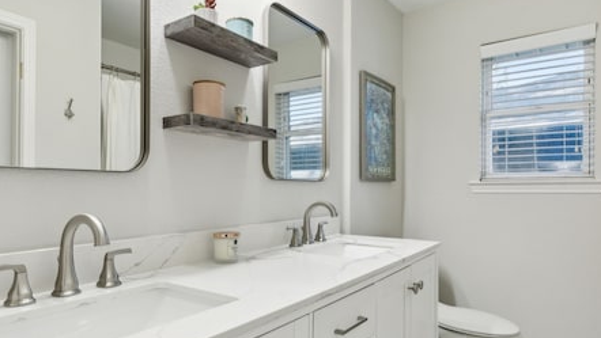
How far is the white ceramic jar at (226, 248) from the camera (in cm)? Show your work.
Edges: (226, 230), (226, 262)
Actual size ≈ 10.8 cm
Apparent size = 262 - 230 = 32 px
Focal length ≈ 410 px
Distance = focal length * actual size / apparent size = 410 * 10.8 / 32 = 138.4 cm
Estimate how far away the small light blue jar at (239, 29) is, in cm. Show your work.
Edges: (225, 20), (253, 34)
Actual size ≈ 11.2 cm
Apparent size = sqrt((253 - 225)^2 + (34 - 20)^2) = 31 px
Distance = focal length * actual size / apparent size = 410 * 11.2 / 31 = 148.1 cm
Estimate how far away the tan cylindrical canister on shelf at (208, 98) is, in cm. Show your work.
Edges: (208, 79), (208, 116)
Actual size ≈ 12.6 cm
Apparent size = 116 - 79 = 37 px
Distance = focal length * actual size / apparent size = 410 * 12.6 / 37 = 139.6 cm
